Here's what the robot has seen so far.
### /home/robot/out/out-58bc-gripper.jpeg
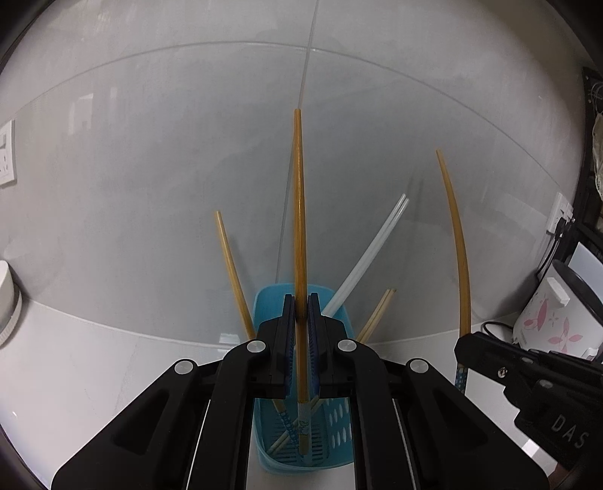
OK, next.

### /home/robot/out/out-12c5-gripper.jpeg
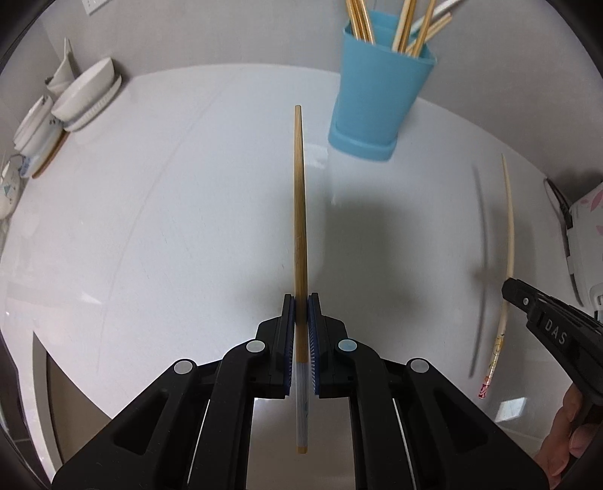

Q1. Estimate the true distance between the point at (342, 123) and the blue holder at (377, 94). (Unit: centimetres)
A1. approximately 5.4 cm

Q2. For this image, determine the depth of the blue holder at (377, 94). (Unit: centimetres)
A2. approximately 14.5 cm

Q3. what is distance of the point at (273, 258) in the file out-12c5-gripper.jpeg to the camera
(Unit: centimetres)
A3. approximately 18.8 cm

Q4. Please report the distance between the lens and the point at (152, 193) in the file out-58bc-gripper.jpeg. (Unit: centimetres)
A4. approximately 15.9 cm

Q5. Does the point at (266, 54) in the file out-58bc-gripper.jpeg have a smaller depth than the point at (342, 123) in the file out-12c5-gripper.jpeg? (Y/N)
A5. Y

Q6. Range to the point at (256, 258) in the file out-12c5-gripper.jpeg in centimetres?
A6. approximately 18.7 cm

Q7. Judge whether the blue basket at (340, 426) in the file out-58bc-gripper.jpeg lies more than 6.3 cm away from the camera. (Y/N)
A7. Y

